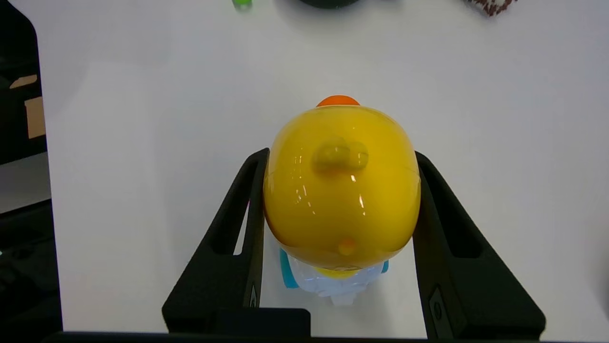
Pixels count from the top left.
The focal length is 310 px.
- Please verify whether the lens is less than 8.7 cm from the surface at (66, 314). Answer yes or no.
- no
